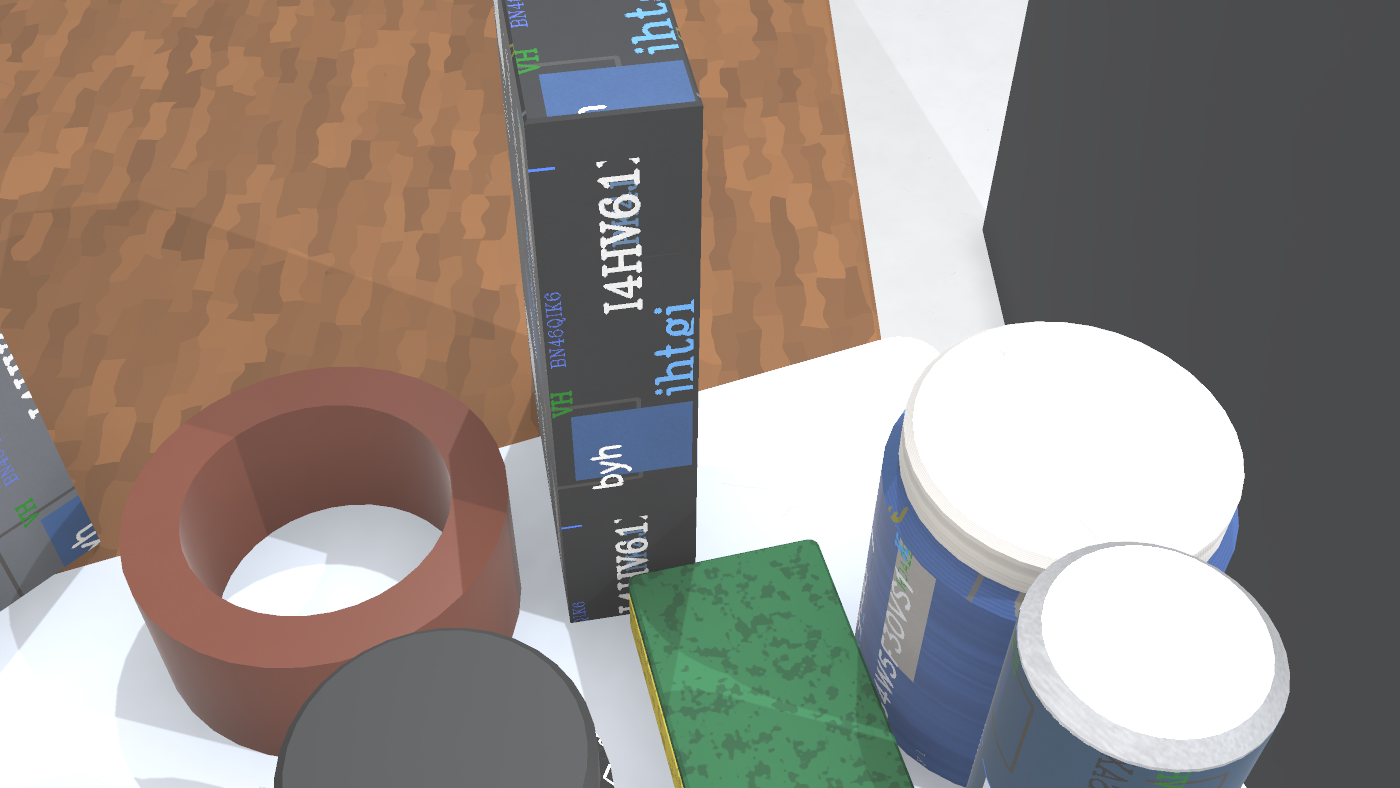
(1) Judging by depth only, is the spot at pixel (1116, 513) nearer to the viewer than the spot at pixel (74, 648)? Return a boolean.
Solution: True
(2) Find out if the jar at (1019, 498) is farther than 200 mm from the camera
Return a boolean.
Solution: True
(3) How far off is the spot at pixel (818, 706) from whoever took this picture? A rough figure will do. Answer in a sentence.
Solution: The depth is 403 mm.
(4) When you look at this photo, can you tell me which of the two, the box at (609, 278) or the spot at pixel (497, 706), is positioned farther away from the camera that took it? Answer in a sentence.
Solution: The box at (609, 278) is the more distant one.
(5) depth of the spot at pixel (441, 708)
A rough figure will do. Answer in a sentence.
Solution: It's roughly 296 mm from the lens.
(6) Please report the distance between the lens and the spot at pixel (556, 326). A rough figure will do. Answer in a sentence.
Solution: The depth is 356 mm.
